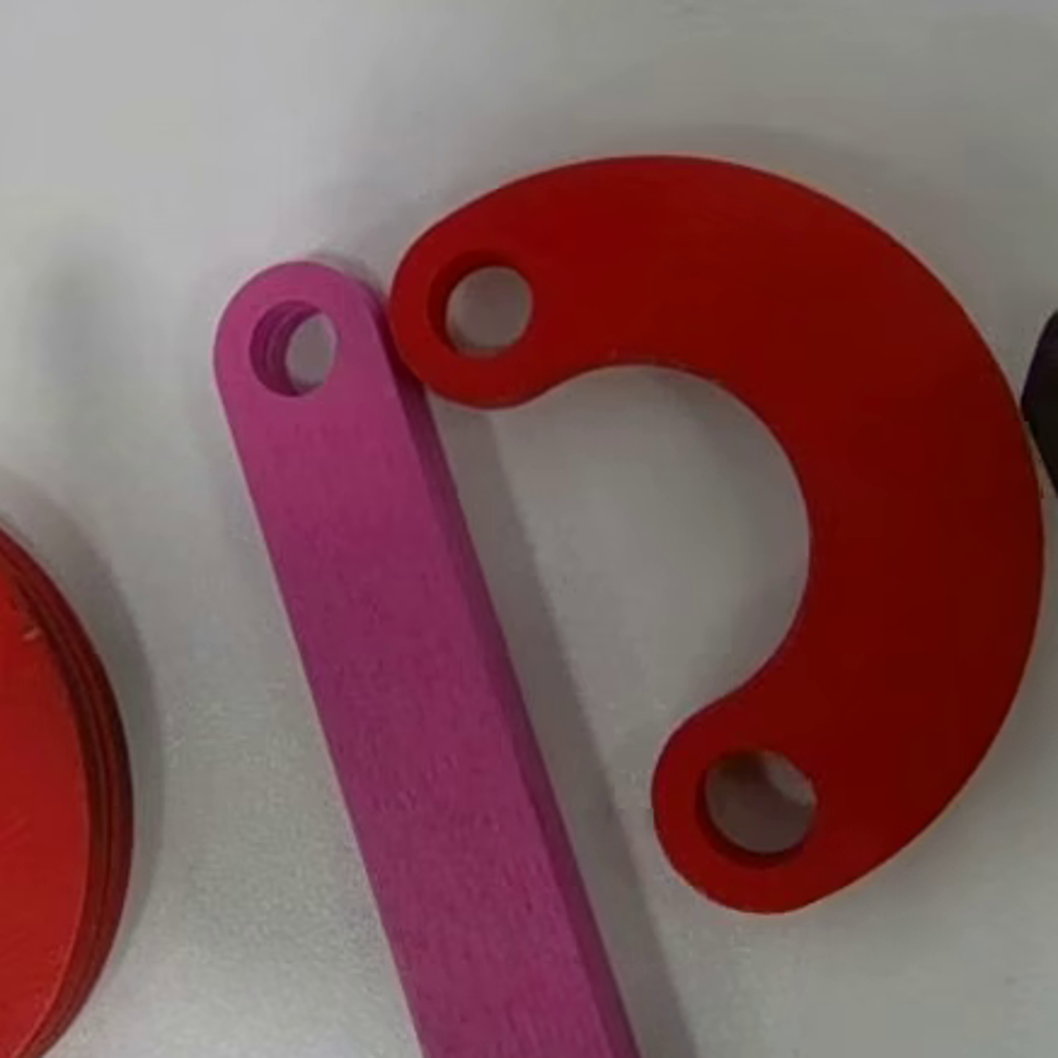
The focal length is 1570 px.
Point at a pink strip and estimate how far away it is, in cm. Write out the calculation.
Position in the image: (444, 780)
Endpoints: (348, 807), (539, 745)
Apparent size = √((539 - 348)² + (807 - 745)²) = 201 px
Actual size ≈ 1.9 cm
Depth = focal length · actual size / apparent size = 1570 · 1.9 / 201 = 14.8 cm
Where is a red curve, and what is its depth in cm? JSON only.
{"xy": [926, 507], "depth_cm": 13.0}
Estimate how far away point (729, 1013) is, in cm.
13.7
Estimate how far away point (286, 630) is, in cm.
15.8
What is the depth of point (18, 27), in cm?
17.8
